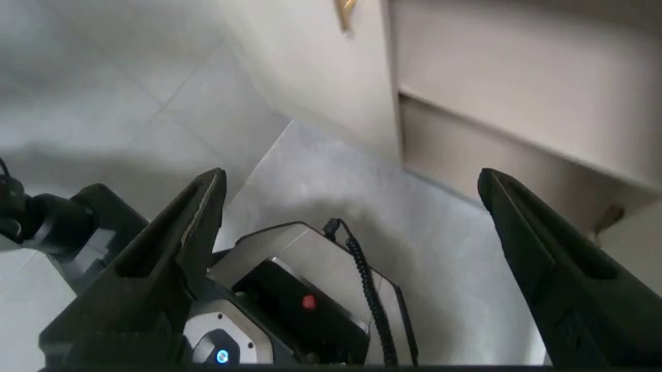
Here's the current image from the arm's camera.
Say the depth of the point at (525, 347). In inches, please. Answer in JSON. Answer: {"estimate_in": 28.8}
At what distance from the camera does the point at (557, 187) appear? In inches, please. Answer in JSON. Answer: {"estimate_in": 27.5}
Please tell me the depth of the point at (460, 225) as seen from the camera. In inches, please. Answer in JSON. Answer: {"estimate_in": 33.0}
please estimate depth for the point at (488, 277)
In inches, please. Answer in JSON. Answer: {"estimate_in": 30.9}
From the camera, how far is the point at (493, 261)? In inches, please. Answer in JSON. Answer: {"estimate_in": 31.2}
